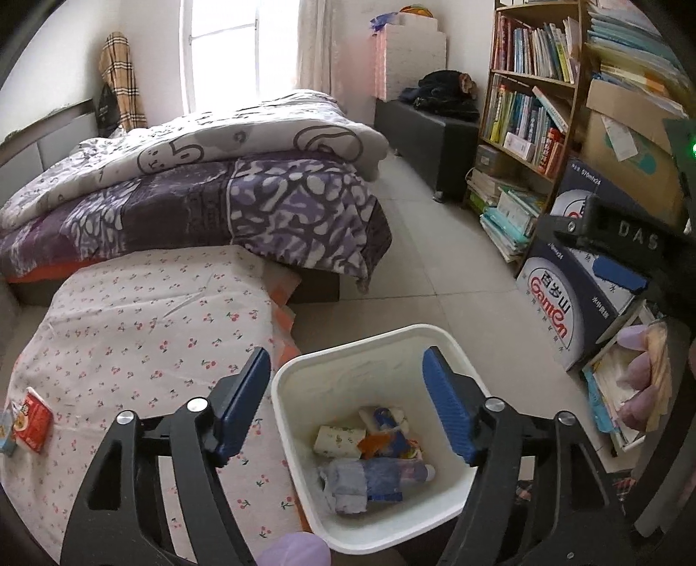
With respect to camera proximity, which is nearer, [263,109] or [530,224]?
[530,224]

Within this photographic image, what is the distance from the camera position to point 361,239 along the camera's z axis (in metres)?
0.50

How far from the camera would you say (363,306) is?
2.285ft

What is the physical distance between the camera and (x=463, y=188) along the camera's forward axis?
1.08m

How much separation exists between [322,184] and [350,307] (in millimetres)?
343

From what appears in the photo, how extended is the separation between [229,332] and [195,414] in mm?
260

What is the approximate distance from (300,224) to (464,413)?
428 millimetres

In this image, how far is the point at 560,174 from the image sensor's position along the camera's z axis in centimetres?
51.8

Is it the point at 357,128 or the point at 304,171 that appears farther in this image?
the point at 357,128

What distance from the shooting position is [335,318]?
66.6cm

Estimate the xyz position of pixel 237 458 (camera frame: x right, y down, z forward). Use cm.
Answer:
(-10.4, 16.3, 19.9)

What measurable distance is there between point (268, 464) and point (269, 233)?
0.38 m

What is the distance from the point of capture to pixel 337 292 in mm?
681

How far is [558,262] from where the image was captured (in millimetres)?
568

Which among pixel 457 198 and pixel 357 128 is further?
pixel 457 198

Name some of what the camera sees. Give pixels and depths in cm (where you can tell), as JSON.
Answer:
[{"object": "bed", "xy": [195, 204], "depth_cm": 42.3}, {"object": "flowered cloth", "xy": [144, 322], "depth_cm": 29.5}, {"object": "white bin", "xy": [370, 440], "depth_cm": 38.7}, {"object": "red packet", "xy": [35, 420]}]

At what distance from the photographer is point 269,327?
0.33 m

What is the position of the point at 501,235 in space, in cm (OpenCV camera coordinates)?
(51.6, -16.9, 78.6)
